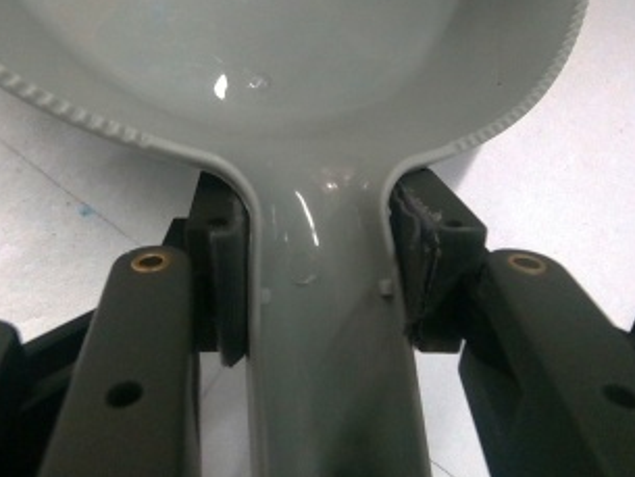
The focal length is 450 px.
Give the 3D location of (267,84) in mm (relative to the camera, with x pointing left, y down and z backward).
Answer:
(13, -39, -114)

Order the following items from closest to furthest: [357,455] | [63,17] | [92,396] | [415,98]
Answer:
1. [92,396]
2. [357,455]
3. [63,17]
4. [415,98]

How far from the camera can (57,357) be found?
0.066 meters

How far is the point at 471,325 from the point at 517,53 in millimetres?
71

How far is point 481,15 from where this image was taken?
0.128 metres

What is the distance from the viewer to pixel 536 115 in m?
0.155

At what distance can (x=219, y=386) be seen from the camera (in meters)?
0.110

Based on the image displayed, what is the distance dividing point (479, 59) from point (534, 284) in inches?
2.79

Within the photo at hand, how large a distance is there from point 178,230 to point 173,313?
2.8cm

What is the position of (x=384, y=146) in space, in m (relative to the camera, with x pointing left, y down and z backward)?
(-0.015, -0.020, -0.102)

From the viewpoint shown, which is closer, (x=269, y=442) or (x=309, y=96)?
(x=269, y=442)

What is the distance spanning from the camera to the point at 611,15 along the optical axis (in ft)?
0.565

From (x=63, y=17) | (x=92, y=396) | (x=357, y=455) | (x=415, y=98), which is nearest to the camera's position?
(x=92, y=396)

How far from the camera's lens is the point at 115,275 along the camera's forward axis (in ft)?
0.225

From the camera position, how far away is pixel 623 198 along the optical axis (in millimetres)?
163

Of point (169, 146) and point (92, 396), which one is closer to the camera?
point (92, 396)

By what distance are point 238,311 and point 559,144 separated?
13.0 centimetres

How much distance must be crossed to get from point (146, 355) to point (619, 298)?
0.520 ft

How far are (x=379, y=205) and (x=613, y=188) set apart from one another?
0.382ft

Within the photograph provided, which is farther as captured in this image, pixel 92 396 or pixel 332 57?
pixel 332 57

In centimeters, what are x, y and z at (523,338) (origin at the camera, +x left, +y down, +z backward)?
(-2.8, 1.4, -6.4)

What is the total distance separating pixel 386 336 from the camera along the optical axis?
0.082 meters

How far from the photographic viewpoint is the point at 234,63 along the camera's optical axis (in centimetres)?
11.2
